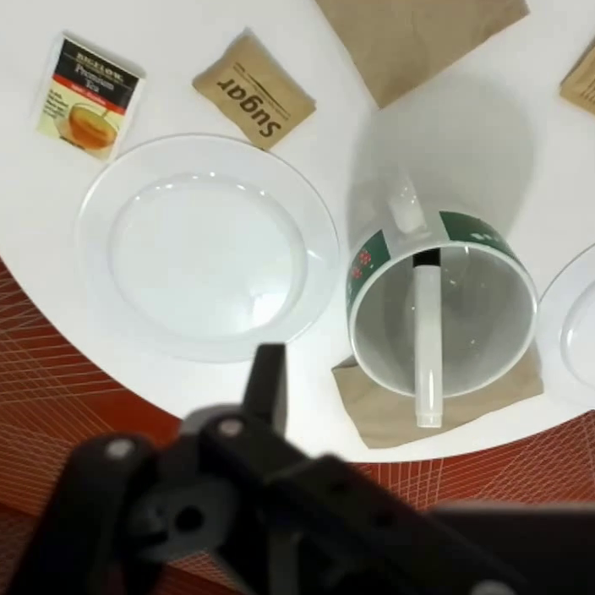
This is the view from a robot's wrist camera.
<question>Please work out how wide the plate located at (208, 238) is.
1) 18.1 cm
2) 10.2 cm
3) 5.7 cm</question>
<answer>1</answer>
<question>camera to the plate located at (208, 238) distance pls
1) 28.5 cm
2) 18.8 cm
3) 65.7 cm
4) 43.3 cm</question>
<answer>4</answer>
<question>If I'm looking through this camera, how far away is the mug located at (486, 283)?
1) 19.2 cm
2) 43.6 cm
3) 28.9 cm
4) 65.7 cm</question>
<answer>2</answer>
